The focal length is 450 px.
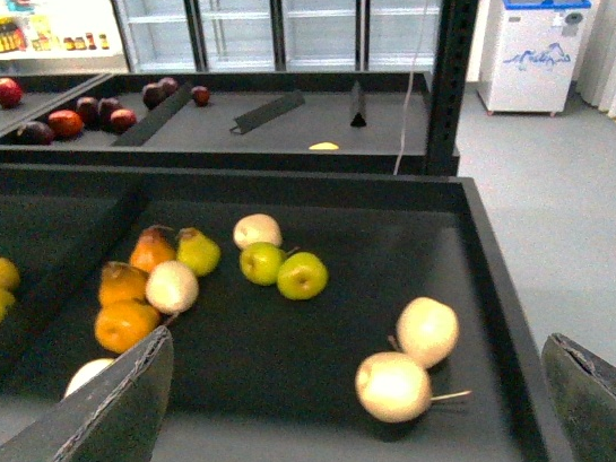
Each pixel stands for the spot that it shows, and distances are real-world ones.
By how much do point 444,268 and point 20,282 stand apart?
2.416 ft

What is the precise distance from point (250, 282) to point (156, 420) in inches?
27.04

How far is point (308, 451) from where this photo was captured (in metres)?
0.502

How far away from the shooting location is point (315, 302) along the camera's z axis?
0.729 meters

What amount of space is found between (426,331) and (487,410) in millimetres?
116

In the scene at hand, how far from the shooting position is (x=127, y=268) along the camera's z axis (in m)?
0.707

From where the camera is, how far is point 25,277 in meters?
0.793

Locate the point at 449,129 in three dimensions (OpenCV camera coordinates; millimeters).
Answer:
(292, -210, 928)

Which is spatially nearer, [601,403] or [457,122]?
[601,403]

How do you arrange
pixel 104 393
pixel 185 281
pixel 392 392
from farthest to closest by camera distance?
pixel 185 281
pixel 392 392
pixel 104 393

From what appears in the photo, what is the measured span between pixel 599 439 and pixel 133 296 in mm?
690

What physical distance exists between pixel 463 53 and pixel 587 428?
2.890 feet

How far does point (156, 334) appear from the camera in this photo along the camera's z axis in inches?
3.71

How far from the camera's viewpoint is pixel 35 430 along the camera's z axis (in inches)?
2.68

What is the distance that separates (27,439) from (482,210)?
86.0 centimetres

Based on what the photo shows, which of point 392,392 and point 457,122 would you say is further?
point 457,122

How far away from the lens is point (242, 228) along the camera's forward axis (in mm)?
812

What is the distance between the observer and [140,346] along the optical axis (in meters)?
0.090

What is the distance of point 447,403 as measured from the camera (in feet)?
1.765

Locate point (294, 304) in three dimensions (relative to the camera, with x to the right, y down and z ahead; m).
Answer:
(-0.022, 0.119, 0.726)

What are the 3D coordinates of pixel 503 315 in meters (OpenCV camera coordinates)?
(0.269, 0.117, 0.606)

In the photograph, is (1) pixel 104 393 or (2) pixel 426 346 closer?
(1) pixel 104 393

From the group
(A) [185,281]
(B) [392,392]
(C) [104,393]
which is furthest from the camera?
(A) [185,281]
